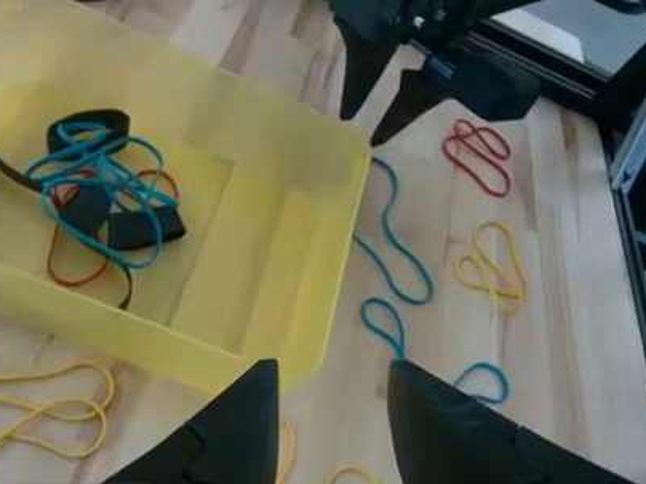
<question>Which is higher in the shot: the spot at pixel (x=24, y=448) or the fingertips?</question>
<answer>The fingertips.</answer>
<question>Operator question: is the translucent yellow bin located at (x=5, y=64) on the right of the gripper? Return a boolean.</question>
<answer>False</answer>
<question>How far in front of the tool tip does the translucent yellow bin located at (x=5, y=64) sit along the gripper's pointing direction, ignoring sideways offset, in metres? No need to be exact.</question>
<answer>About 0.27 metres.</answer>
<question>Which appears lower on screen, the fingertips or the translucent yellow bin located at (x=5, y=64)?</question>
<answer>The fingertips.</answer>
